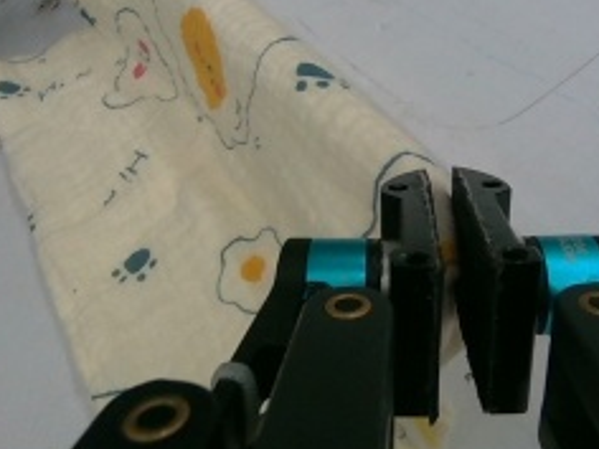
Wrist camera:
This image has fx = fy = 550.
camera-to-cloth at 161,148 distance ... 9.3 inches
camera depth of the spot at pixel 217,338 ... 6.9 inches
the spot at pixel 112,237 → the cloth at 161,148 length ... 1.6 inches
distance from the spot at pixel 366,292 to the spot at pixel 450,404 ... 3.1 inches
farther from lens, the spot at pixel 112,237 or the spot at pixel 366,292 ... the spot at pixel 112,237
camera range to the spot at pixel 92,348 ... 7.6 inches
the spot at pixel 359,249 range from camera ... 3.3 inches
